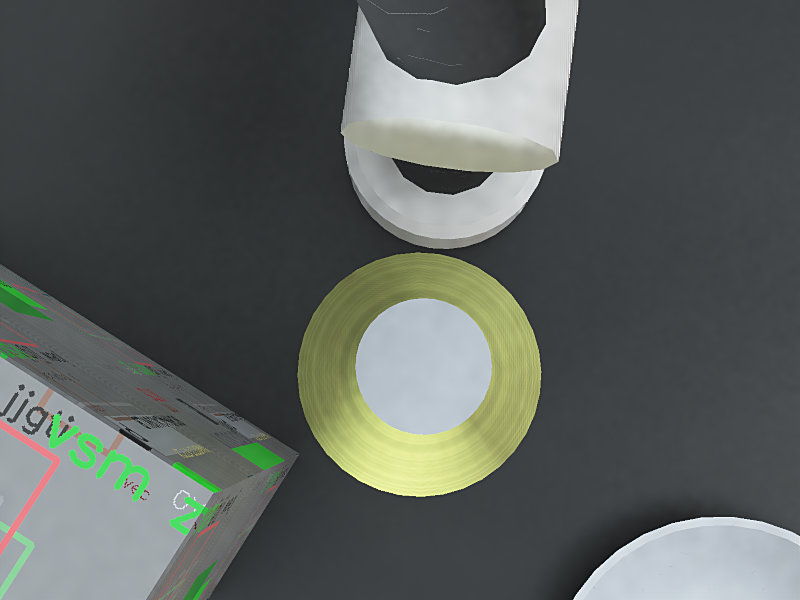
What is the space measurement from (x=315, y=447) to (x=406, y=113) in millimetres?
202

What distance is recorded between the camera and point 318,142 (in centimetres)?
47.3

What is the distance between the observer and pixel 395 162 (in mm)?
433

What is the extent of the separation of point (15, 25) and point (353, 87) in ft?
0.743

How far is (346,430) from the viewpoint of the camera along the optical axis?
31.1 centimetres

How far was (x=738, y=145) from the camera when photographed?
473mm

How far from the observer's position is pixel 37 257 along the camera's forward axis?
46.9 cm

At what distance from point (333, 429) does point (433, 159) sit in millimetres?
78

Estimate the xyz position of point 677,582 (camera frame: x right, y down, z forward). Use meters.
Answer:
(0.102, 0.104, 0.453)

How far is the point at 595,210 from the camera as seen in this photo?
0.470 meters

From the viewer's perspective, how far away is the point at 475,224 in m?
0.435

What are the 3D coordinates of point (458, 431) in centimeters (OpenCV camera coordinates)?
(1.4, 3.2, 29.8)

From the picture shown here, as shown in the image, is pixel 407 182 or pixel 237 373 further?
pixel 237 373

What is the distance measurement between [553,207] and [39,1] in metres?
0.214

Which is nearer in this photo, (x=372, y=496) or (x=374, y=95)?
(x=374, y=95)

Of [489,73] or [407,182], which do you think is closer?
[489,73]

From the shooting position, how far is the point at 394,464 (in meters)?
0.311

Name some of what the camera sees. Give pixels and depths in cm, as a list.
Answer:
- bottle (419,374): 27.0 cm
